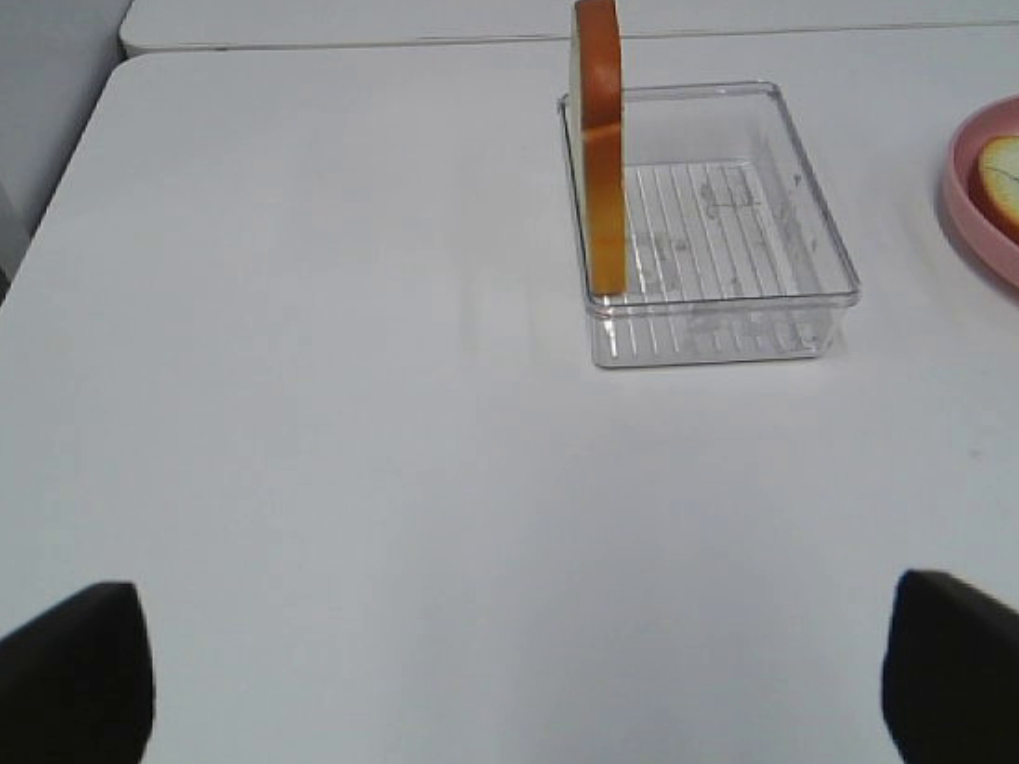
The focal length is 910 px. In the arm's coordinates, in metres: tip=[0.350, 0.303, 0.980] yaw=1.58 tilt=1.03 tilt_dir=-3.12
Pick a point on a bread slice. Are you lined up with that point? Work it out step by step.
Bread slice: at (597, 88)
Going straight down, the gripper lands: below the picture
Offset right in the picture ~ 0.039 m
Offset up in the picture ~ 0.335 m
Picture right, in the arm's axes = (cos(yaw), sin(yaw)) = (cos(1.58), sin(1.58)) = (-0.009, 1.000)
Picture up, in the arm's axes = (-sin(yaw), cos(yaw)) = (-1.000, -0.009)
Move = offset right * picture right + offset up * picture up = 0.039 * (-0.009, 1.000) + 0.335 * (-1.000, -0.009) = (-0.335, 0.036) m
Goal = tip + move = (0.350, 0.303) + (-0.335, 0.036) = (0.015, 0.339) m
Length of the move = sqrt((-0.335)**2 + 0.036**2) = 0.337 m
Lined up (within 0.02 m)? 0.337 >= 0.02, so no
